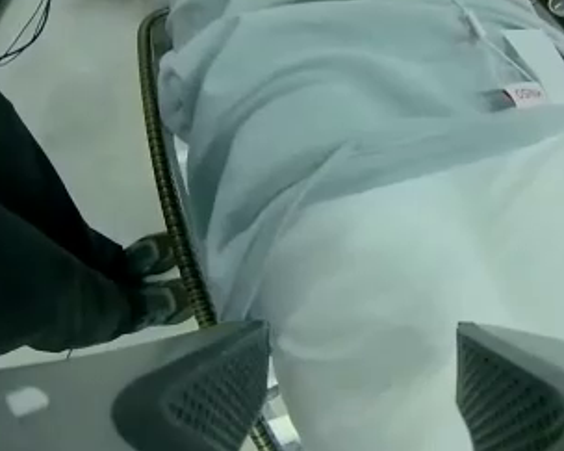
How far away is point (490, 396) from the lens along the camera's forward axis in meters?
0.071

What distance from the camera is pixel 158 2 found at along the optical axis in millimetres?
1211

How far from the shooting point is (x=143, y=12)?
3.908ft

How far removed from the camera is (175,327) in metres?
0.869

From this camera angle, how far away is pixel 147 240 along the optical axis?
85.0 centimetres

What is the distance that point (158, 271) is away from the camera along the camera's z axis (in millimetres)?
877

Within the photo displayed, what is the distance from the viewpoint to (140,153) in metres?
0.995

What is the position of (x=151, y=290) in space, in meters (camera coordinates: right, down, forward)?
(-0.391, 0.194, 0.841)

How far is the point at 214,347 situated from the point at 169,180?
194 mm

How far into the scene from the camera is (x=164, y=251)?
0.859m

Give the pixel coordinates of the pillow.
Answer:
(511, 253)

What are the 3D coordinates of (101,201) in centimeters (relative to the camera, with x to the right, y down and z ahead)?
(-64.2, -6.9, 95.8)

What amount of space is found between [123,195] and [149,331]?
45.0 centimetres
